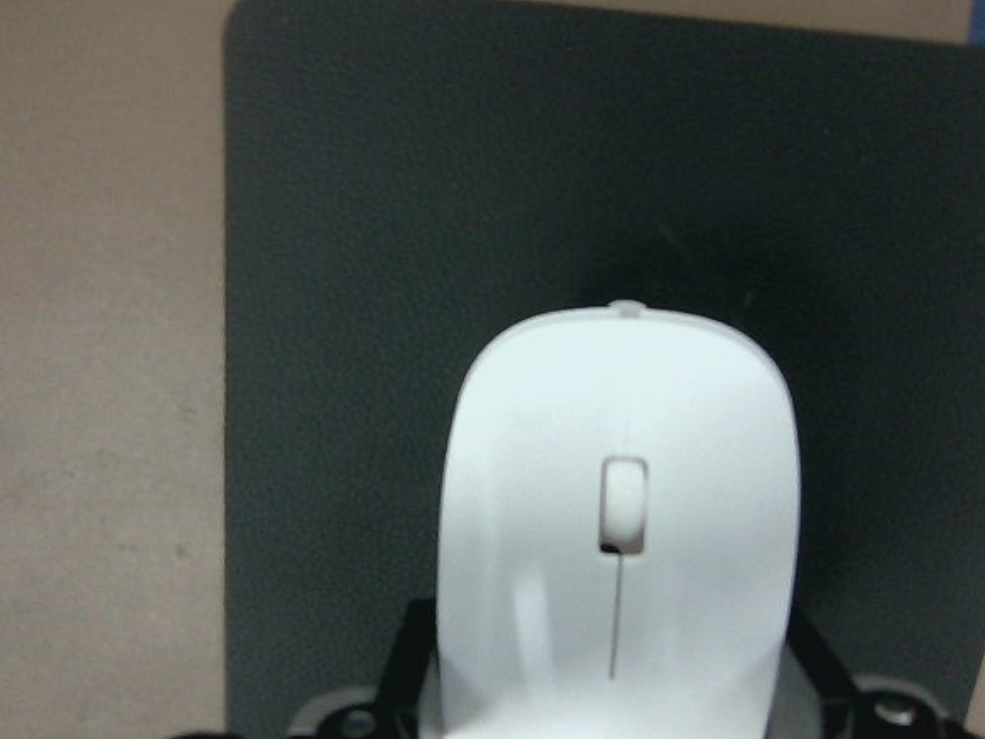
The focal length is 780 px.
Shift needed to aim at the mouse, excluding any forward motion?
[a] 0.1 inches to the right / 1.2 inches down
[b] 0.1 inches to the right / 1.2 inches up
b
